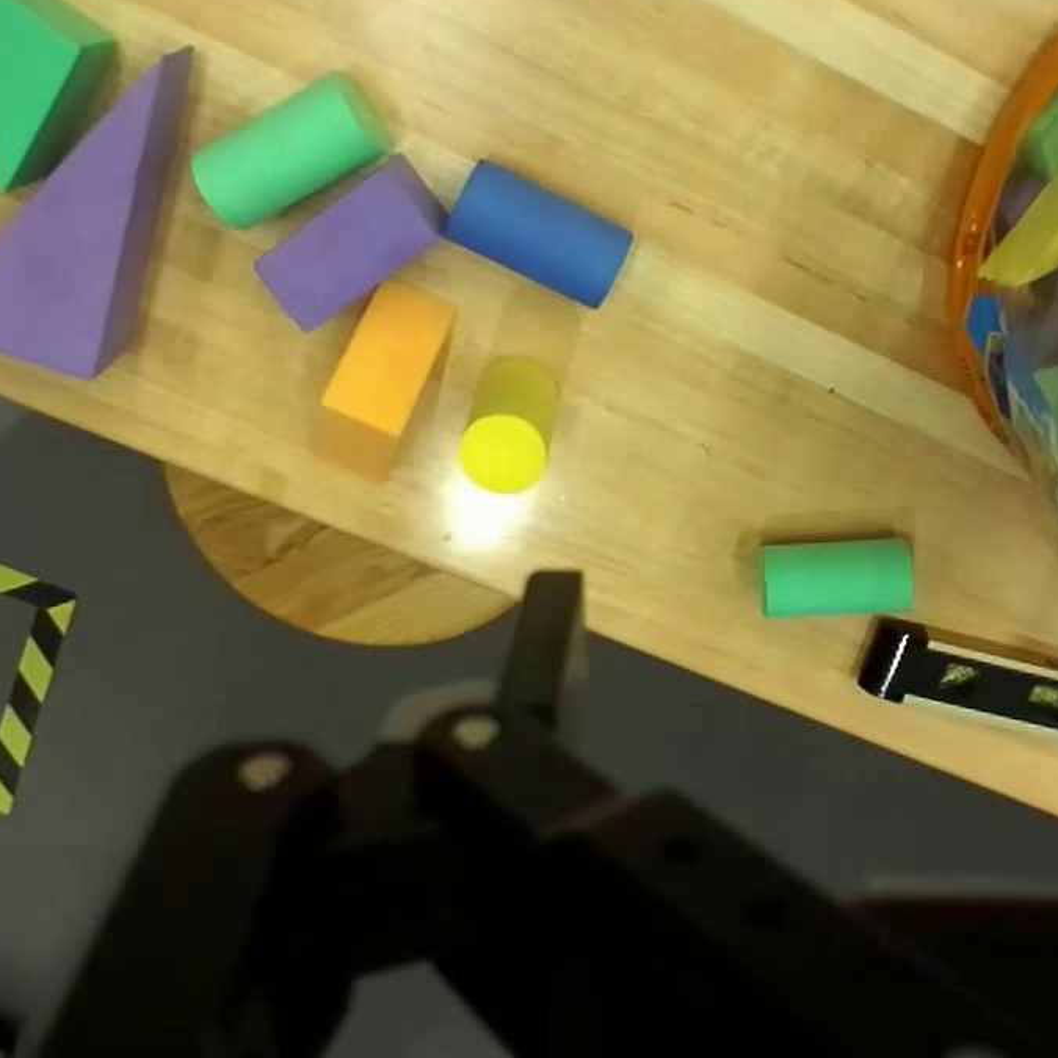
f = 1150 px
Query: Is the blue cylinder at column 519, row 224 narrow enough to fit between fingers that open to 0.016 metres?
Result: No
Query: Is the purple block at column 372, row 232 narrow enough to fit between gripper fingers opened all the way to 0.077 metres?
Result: Yes
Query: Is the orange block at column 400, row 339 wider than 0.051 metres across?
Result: No
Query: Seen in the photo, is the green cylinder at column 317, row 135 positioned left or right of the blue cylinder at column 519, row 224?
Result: Left
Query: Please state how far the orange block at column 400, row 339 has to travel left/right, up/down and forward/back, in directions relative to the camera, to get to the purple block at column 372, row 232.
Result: Left 0.004 metres, up 0.041 metres and back 0.031 metres
